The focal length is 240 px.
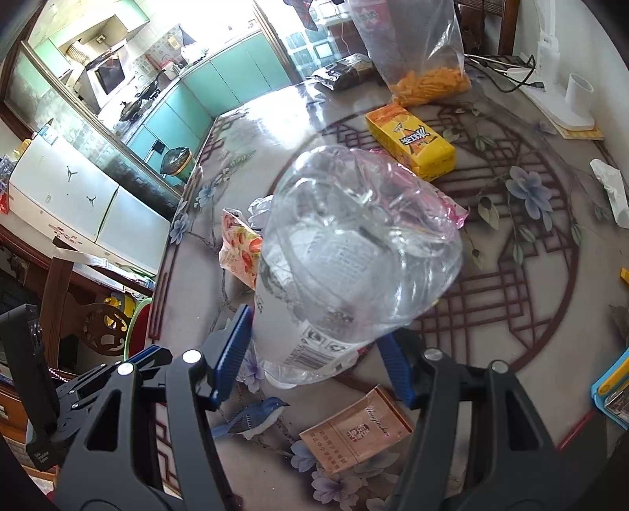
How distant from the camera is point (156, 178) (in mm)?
1497

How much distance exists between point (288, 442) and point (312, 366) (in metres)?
0.18

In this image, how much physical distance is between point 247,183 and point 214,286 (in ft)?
0.59

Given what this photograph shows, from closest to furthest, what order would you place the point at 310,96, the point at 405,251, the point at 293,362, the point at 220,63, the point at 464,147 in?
1. the point at 405,251
2. the point at 293,362
3. the point at 464,147
4. the point at 310,96
5. the point at 220,63

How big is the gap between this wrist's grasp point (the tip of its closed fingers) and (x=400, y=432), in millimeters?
139

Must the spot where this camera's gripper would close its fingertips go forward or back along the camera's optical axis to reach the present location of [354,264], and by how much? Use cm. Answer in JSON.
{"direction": "back", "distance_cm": 5.9}

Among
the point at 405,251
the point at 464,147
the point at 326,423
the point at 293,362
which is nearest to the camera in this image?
the point at 405,251

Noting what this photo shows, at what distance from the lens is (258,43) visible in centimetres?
167.8

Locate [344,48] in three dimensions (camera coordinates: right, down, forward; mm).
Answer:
(131, -839, 769)

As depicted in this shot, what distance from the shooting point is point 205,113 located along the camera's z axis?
235.4cm

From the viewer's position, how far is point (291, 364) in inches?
3.94

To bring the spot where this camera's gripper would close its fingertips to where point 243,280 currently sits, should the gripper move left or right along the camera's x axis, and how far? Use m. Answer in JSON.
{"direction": "left", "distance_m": 0.083}

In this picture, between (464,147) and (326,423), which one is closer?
(326,423)

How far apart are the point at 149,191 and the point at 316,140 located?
1855 millimetres

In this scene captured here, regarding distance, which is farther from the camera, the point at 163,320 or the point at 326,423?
the point at 163,320

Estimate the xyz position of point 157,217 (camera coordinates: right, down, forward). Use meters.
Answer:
(-1.275, -0.233, 1.676)

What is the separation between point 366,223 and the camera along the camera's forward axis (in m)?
0.07

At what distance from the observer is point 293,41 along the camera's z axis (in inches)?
29.72

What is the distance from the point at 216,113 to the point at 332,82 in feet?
8.76

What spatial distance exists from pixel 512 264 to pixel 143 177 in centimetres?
205.5

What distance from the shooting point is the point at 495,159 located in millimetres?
239

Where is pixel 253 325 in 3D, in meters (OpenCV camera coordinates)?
(-0.029, 0.038, 0.109)

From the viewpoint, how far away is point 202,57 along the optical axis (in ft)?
6.20

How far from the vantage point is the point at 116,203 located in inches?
50.79

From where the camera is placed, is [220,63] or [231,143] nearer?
[231,143]

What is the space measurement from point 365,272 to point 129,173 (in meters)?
2.05

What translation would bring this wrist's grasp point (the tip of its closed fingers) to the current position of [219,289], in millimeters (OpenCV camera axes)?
(-132, 23, 185)
